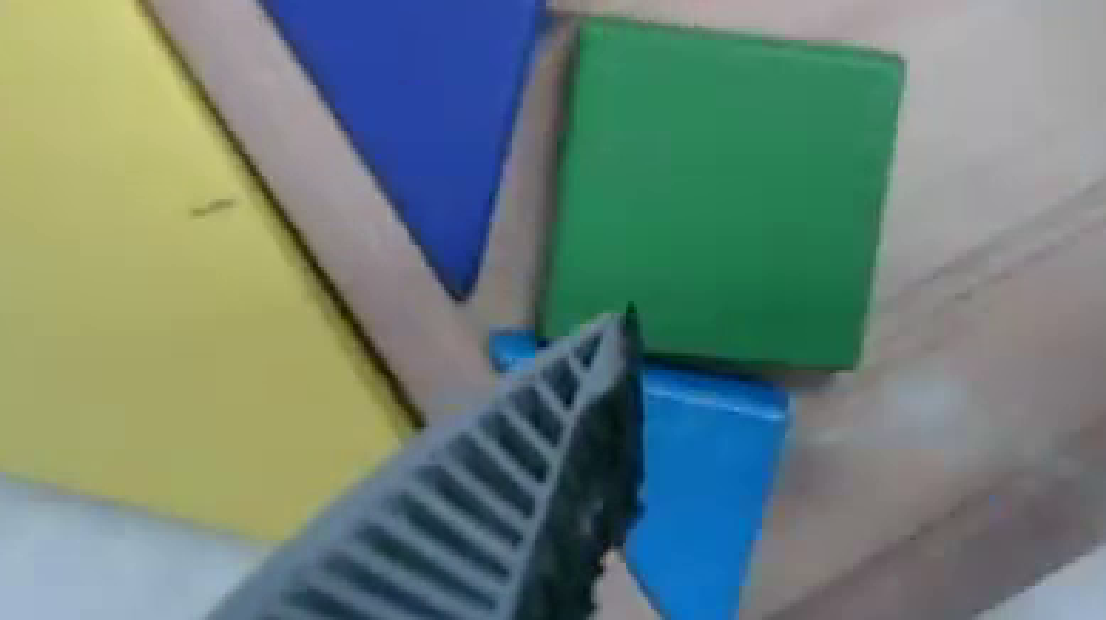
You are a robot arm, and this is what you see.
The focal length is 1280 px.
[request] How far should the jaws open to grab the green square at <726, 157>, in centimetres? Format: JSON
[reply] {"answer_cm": 4}
